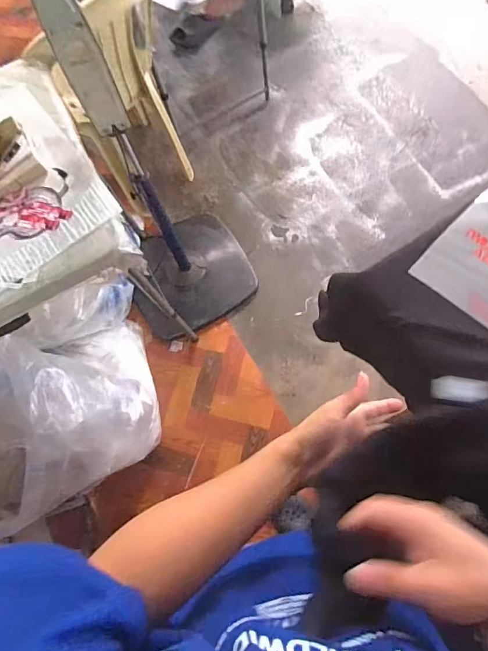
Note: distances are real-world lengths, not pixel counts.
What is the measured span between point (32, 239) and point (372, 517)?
2.626 ft

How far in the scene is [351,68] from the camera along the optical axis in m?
1.99

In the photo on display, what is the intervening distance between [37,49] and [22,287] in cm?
65.4

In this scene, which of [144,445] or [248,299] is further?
[248,299]

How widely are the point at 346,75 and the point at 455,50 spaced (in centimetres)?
52.2

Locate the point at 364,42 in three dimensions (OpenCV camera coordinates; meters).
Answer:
(0.582, -1.366, 2.038)

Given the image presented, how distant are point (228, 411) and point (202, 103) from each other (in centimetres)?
146.6

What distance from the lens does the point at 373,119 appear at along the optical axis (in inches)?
73.37

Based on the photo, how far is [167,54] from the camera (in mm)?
2181

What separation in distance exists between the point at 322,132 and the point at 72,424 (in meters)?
1.57

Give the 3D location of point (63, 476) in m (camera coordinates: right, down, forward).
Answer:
(-0.436, 0.366, 1.060)

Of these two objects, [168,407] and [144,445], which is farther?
[168,407]

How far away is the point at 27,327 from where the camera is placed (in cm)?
129.5

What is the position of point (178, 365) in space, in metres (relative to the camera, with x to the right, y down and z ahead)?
(-0.232, 0.141, 1.527)

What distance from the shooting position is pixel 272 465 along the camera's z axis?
1.469ft

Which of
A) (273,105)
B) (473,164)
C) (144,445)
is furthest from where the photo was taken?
(273,105)

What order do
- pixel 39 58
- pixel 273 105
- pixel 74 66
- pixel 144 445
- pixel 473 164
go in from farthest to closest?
pixel 273 105 → pixel 473 164 → pixel 144 445 → pixel 39 58 → pixel 74 66

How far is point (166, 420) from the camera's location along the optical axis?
1485 mm

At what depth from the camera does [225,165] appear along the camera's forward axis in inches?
74.19

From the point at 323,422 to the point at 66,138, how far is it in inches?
32.68

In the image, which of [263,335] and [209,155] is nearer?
[263,335]

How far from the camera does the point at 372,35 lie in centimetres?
204.8

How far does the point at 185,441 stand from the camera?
1464 mm
